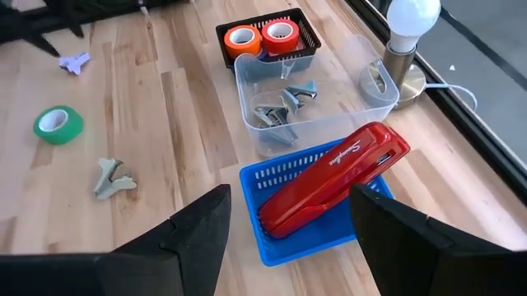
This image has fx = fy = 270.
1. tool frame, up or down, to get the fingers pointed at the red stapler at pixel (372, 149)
It's down.
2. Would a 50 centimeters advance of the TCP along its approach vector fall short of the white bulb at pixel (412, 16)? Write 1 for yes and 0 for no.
0
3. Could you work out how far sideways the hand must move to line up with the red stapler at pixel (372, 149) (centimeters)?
Best guess: 8.2 centimeters to the right.
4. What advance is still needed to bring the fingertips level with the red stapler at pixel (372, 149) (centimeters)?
Close to 12.9 centimeters.
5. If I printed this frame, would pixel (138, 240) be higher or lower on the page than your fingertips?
Pixel (138, 240) is lower in the frame.
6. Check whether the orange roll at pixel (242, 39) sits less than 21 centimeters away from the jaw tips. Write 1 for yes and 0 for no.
0
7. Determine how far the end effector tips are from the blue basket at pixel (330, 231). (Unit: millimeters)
It's 238 millimeters.
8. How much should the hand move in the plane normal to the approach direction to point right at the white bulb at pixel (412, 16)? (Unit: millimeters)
Aligning the claw with the white bulb at pixel (412, 16) in the gripper frame takes 160 millimeters to the right and 91 millimeters up.
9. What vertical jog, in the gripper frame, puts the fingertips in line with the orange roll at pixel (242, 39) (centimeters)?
The up/down offset of the orange roll at pixel (242, 39) from the tool axis, in the tool frame, is 6.7 centimeters up.
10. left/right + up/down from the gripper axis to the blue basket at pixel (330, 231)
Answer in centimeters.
The gripper should go 6.3 centimeters to the right and 15.3 centimeters down.
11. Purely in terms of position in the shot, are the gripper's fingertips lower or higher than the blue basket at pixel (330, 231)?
In the shot, the gripper's fingertips appear higher than the blue basket at pixel (330, 231).
